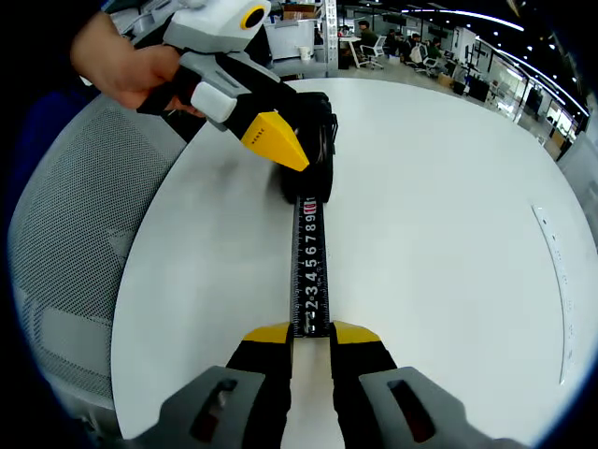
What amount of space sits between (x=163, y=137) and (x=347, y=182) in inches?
12.31

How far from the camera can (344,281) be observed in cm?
14.2

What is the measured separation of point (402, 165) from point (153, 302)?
11.97 inches

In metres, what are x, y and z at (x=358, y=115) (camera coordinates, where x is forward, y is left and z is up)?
(0.273, -0.082, 0.183)

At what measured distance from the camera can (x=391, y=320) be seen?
0.402 feet

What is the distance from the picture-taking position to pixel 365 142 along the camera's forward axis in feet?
0.755

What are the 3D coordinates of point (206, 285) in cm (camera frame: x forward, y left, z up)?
(14.7, 8.4, -4.7)

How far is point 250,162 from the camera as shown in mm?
227

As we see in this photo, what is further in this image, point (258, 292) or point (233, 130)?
point (258, 292)

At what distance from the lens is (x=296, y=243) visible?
14.0 cm

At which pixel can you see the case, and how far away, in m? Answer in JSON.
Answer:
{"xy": [313, 140], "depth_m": 0.139}

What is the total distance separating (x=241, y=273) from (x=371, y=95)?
0.402m

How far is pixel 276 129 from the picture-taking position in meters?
0.113

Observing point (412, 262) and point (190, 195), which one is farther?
point (190, 195)

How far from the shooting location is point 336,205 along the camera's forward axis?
0.179 metres

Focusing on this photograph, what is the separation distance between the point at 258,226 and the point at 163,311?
0.124 metres

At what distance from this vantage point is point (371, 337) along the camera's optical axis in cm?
8.4

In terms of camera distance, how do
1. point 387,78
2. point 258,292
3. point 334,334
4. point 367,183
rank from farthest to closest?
1. point 387,78
2. point 367,183
3. point 258,292
4. point 334,334
